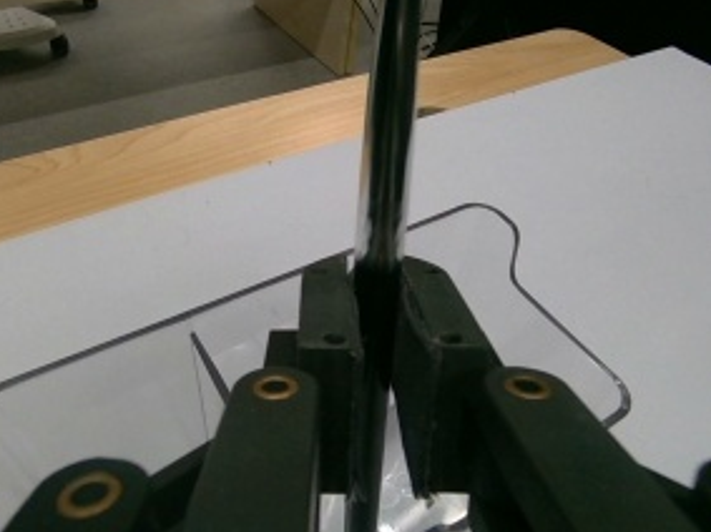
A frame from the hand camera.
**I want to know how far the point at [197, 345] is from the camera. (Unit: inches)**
About 4.6 inches from the camera.

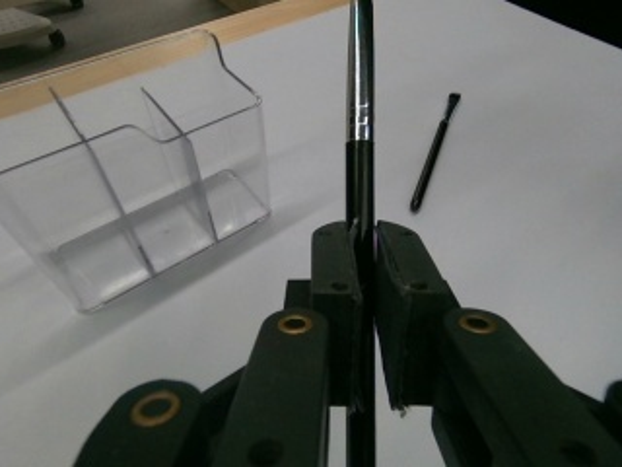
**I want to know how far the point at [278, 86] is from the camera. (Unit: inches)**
About 14.9 inches from the camera.

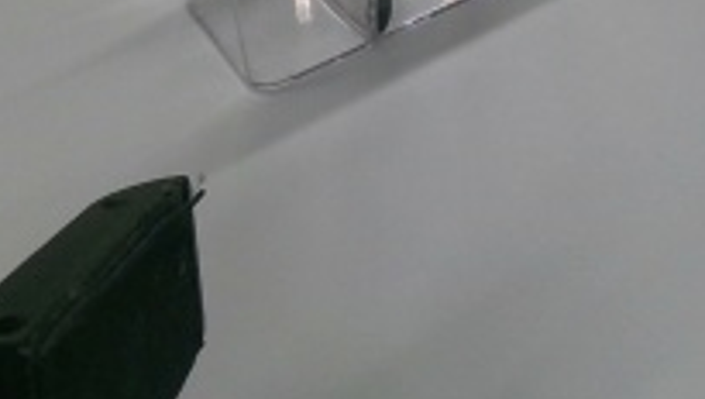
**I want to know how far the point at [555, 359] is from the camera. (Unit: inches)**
About 7.0 inches from the camera.

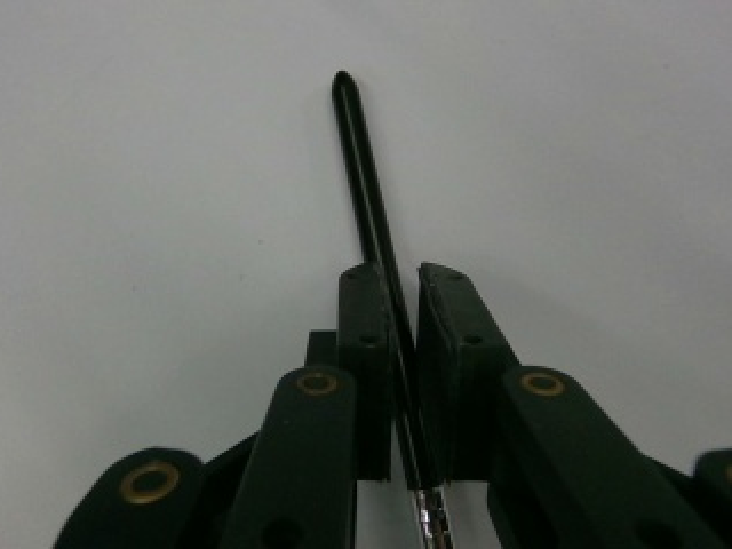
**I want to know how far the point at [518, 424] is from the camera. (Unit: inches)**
About 2.5 inches from the camera.

